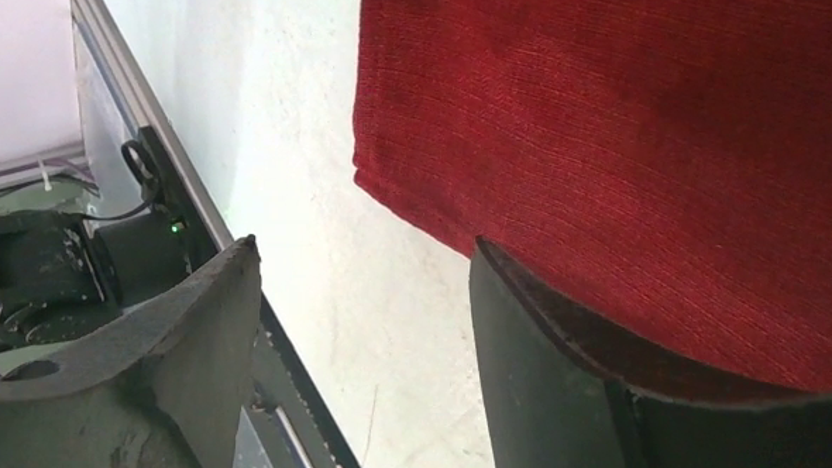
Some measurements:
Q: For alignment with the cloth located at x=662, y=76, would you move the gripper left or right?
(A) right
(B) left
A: (A) right
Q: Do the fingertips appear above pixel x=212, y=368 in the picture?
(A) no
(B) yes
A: (B) yes
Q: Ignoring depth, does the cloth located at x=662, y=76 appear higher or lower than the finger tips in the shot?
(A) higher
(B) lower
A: (A) higher
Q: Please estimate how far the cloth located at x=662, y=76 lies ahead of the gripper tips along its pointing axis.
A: 0.9 in
